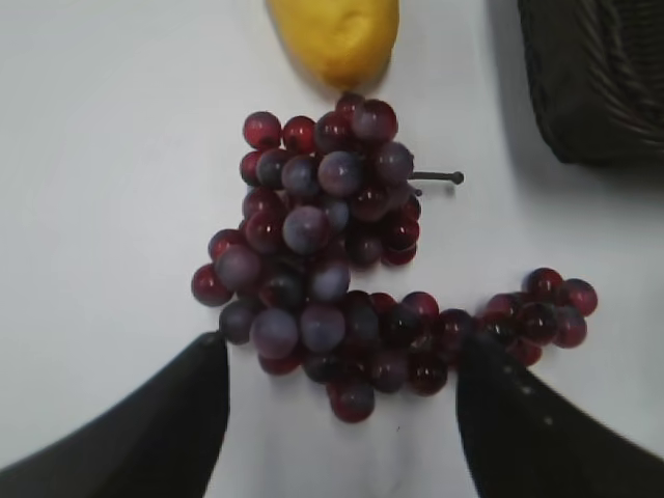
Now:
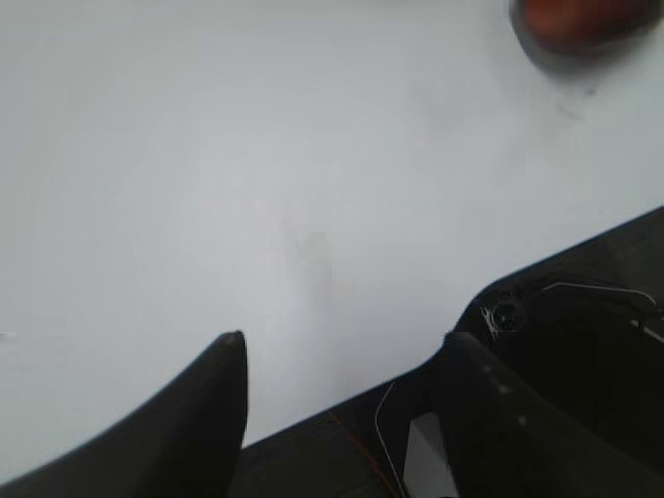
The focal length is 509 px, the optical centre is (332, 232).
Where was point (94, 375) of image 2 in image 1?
out of view
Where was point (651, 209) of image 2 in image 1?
out of view
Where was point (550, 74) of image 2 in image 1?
out of view
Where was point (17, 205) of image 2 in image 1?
[92, 348]
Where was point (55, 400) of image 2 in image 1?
out of view
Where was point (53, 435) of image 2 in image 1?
out of view
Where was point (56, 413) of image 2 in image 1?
out of view
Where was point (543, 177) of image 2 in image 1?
out of view
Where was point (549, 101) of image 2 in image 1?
out of view
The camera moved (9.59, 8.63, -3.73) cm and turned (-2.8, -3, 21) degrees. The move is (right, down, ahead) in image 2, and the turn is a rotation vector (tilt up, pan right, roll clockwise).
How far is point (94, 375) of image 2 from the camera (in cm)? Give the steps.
Match in image 1: out of view, so can't triangulate
Depth by eye: about 25.6 cm
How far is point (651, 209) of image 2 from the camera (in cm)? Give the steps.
Match in image 1: out of view, so can't triangulate
Depth by eye: about 26.5 cm
